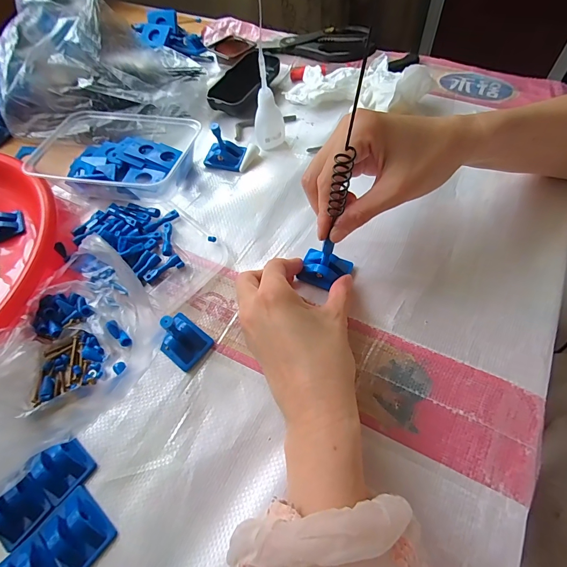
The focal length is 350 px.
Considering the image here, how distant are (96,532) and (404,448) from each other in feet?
0.695

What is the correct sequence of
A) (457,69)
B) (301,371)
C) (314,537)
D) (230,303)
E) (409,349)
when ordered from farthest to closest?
1. (457,69)
2. (230,303)
3. (409,349)
4. (301,371)
5. (314,537)

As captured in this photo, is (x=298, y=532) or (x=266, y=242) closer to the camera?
(x=298, y=532)

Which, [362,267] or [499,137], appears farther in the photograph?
[362,267]

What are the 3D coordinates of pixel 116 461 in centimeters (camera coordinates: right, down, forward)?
(-12.2, 13.1, 25.7)

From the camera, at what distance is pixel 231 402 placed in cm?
27.0

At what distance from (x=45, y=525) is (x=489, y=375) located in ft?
1.082

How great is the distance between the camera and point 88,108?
1.346ft

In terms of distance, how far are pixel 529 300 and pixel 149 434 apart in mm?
325

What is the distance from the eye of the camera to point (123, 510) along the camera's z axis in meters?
0.240

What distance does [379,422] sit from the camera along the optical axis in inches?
9.99

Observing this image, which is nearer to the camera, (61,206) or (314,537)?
(314,537)

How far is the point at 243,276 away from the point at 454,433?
0.637 ft

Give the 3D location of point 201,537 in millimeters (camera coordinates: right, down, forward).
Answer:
(-53, 164, 227)

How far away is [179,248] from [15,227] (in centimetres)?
18.2

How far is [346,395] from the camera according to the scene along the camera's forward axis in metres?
0.212

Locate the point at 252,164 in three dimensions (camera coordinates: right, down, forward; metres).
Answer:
(-0.036, -0.139, 0.407)

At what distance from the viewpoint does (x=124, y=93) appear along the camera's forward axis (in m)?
0.409

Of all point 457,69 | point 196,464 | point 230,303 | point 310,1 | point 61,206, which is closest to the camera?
point 196,464

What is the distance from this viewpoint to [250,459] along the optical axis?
0.817ft

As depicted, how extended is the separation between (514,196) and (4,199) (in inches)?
21.76

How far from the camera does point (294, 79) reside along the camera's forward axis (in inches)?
18.48

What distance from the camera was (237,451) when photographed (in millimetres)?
252
